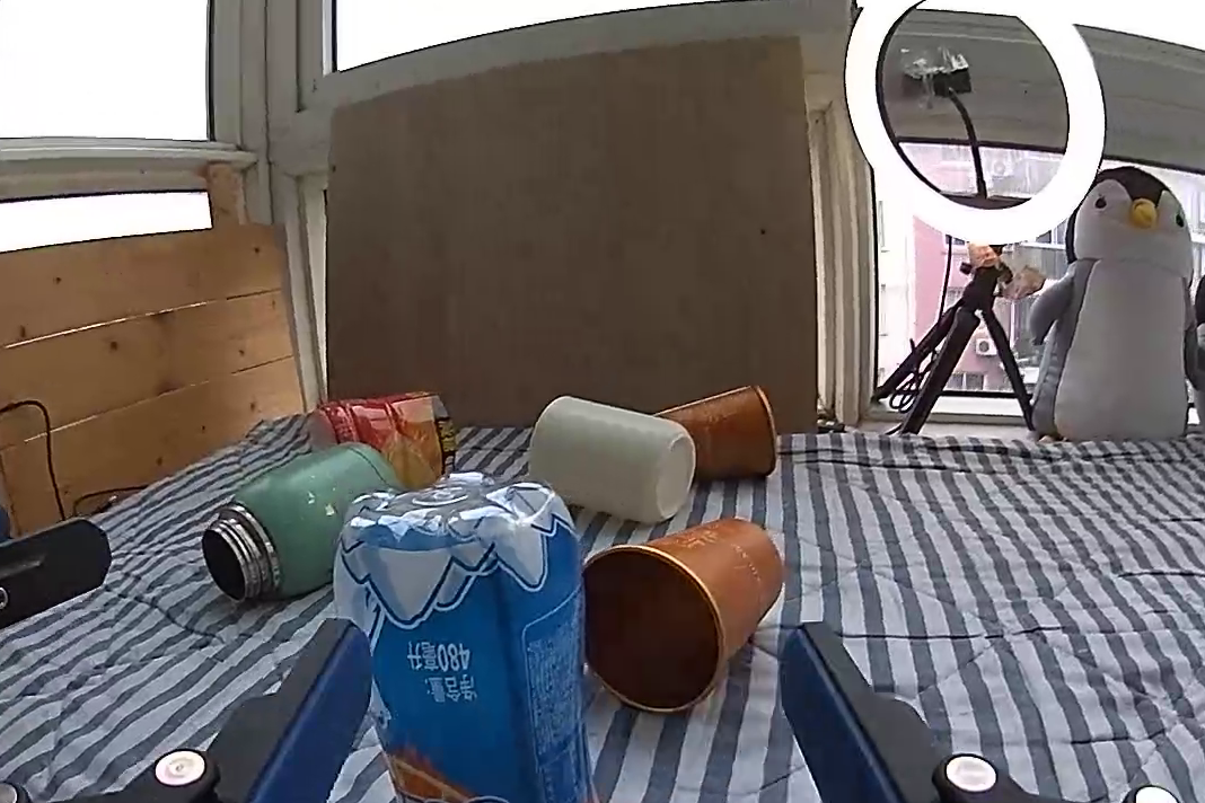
Please compute the straight-line distance between the white cup at pixel (610, 460) and the green steel flask at pixel (272, 541). Give it in millimetres.
218 mm
What's your best estimate of how long the white cup at pixel (610, 460) is in millimetres?
112 mm
Which has the larger distance to the camera, the green steel flask at pixel (272, 541) or the white cup at pixel (610, 460)?
the white cup
what depth is the copper cup at pixel (736, 424) at
Give it in millimetres.
505 mm
How far should the jaws open to grab the white cup at pixel (610, 460) in millimetres?
70 mm
